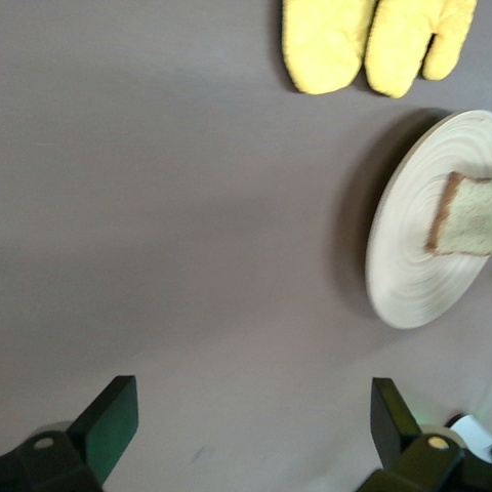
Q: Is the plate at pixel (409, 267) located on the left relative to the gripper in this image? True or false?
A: False.
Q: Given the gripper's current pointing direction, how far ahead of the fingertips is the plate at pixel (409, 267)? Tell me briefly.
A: Approx. 38.8 centimeters.
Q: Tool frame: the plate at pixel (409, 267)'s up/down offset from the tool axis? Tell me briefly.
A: Roughly 0.5 centimeters up.
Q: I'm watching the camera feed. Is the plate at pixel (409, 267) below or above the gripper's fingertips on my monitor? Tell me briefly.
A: In the picture, the plate at pixel (409, 267) is above the gripper's fingertips.
